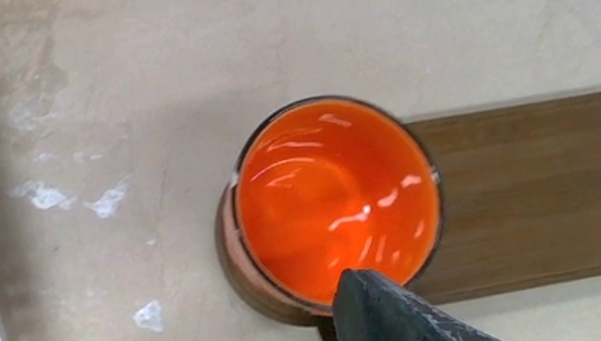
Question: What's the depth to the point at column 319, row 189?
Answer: 350 mm.

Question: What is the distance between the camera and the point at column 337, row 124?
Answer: 298 mm.

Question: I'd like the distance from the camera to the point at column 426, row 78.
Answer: 414 mm.

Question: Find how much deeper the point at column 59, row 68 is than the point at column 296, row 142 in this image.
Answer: 56 mm.

